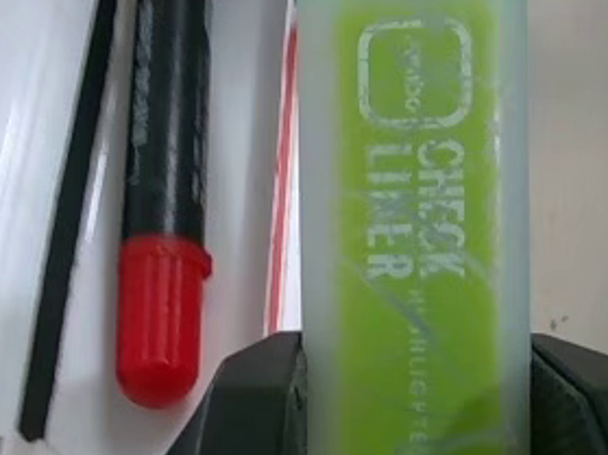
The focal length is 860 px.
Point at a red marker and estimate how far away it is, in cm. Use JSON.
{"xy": [164, 262], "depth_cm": 17.3}
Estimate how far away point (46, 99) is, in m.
0.174
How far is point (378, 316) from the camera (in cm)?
8.8
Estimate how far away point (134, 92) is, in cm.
19.0
